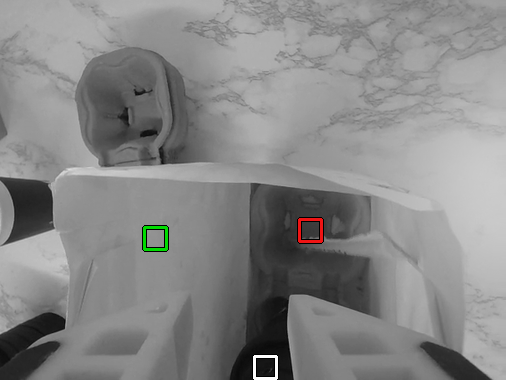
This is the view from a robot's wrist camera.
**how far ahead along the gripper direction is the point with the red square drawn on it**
~220 mm

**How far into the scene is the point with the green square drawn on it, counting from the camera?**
~160 mm

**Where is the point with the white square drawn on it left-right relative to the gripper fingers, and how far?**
right 17 mm

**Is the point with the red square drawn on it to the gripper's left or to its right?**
right

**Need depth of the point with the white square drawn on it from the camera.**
~224 mm

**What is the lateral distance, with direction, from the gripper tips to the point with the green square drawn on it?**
left 42 mm

